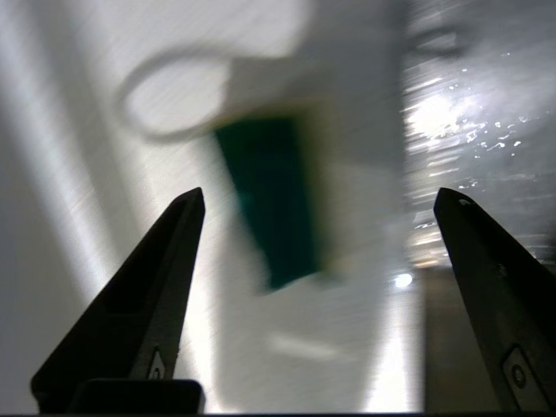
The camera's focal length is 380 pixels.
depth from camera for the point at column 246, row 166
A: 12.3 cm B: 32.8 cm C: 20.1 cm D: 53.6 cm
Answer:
C
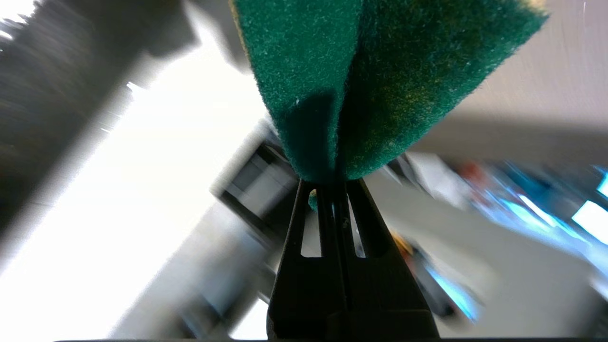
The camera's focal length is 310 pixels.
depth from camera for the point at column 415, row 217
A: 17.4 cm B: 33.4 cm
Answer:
B
